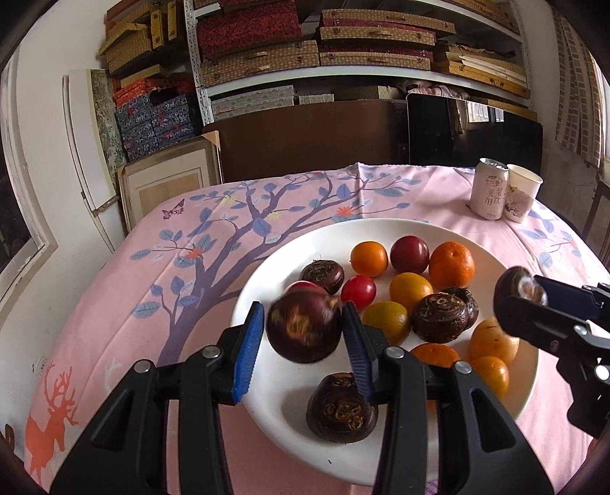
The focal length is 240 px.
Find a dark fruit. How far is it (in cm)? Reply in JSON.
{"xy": [303, 329], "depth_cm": 10.3}
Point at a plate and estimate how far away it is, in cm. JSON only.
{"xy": [275, 411], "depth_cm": 11.5}
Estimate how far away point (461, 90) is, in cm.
82.1
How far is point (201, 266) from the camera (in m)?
0.279
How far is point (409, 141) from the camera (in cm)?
84.9
